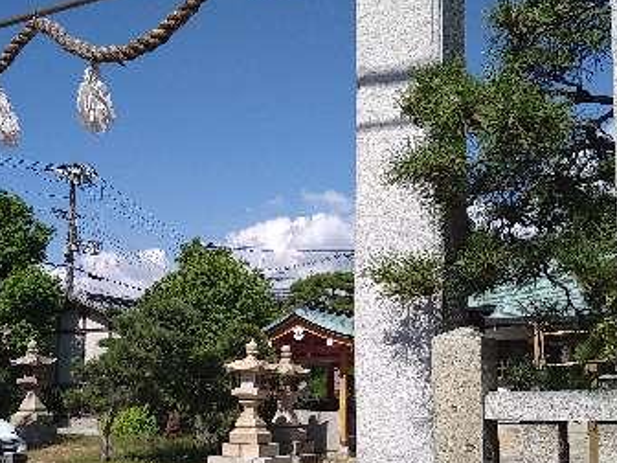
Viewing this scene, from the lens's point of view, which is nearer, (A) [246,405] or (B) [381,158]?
(B) [381,158]

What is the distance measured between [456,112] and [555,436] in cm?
145

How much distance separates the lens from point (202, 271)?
30.0m

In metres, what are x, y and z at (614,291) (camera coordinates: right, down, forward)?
(1.39, 0.28, 4.04)

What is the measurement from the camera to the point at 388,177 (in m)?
4.04

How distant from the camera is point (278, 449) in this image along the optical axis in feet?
57.8

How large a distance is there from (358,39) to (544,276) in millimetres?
1494

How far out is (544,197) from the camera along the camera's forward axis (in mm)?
4332

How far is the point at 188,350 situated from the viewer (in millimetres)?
17072

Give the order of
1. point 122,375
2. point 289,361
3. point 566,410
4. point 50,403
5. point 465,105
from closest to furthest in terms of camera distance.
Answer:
1. point 566,410
2. point 465,105
3. point 122,375
4. point 289,361
5. point 50,403

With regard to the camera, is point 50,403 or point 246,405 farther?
point 50,403

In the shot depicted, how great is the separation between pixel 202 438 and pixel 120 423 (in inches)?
120

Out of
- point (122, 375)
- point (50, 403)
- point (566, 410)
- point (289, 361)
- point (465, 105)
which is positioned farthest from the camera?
point (50, 403)

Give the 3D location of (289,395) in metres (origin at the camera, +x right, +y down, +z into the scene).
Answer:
(-0.44, 3.74, 19.01)

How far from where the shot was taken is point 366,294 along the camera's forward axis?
4.08 metres

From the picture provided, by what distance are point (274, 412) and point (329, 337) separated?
98.1 inches

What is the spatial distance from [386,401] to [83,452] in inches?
605

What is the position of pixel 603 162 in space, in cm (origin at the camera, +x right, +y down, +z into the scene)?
(148, -34, 451)

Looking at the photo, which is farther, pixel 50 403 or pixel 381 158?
pixel 50 403

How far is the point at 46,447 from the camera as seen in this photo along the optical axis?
62.5 ft

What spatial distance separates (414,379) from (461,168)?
98 centimetres

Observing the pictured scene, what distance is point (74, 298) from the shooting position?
34.9 meters

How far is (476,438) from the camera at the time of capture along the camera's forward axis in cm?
337
